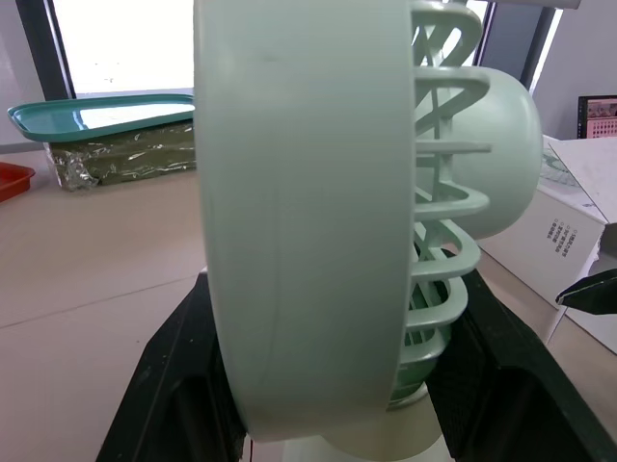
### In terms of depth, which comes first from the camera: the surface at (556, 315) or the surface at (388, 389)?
surface at (388, 389)

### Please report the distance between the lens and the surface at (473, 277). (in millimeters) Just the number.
73

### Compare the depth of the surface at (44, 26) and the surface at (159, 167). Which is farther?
surface at (44, 26)

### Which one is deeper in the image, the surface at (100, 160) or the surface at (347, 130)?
surface at (100, 160)

